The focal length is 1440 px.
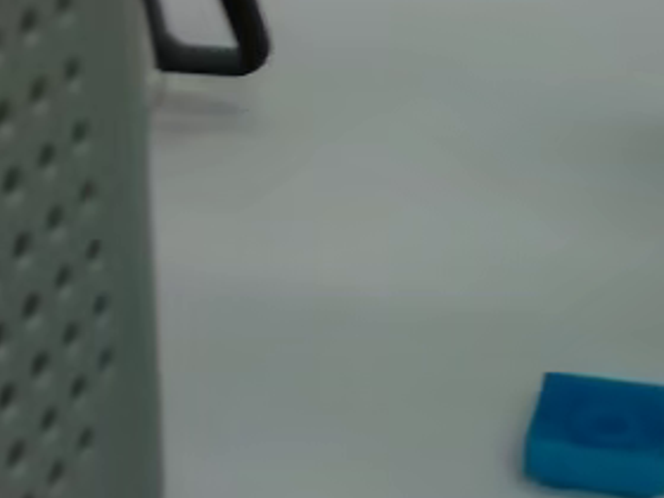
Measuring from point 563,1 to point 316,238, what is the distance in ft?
0.859

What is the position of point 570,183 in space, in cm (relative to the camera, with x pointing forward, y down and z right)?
(45.8, -2.1, 7.6)

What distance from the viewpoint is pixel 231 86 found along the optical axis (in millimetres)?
544

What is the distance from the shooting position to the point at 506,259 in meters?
0.410

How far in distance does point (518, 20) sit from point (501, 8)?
1.7 cm

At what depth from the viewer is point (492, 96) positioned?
53.1 cm

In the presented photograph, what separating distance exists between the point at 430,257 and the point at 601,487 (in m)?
0.122

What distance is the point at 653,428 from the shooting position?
1.021 ft

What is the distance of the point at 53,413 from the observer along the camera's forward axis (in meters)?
0.228

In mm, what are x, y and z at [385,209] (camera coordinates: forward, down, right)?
(443, -12, 16)

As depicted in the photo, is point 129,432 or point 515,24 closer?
point 129,432

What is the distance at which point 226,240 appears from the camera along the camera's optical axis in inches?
16.66

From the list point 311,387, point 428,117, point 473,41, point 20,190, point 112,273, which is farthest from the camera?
point 473,41

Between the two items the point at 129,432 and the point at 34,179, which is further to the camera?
the point at 129,432

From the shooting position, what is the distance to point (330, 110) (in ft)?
1.704

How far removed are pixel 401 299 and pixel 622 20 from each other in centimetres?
27.0

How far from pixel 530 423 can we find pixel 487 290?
0.087 metres

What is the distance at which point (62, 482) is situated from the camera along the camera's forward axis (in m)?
0.235

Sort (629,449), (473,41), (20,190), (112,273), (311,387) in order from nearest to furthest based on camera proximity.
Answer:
(20,190), (112,273), (629,449), (311,387), (473,41)

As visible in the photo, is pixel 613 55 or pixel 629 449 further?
pixel 613 55

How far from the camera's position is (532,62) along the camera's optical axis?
56.3 centimetres

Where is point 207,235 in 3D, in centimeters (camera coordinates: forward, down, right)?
(42.7, -0.4, -3.7)

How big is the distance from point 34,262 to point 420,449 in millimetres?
132
